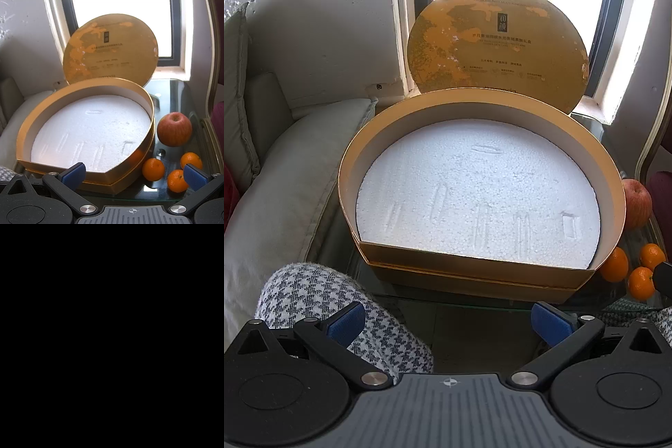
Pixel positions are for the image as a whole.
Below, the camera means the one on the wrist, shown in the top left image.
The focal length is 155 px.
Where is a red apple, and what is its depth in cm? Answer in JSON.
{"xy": [174, 129], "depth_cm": 31.6}
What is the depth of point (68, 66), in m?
0.513
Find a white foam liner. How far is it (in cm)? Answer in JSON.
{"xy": [94, 140], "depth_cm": 37.9}
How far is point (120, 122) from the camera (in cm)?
41.2
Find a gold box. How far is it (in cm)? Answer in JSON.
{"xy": [131, 177], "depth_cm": 29.5}
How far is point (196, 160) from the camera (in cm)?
27.4
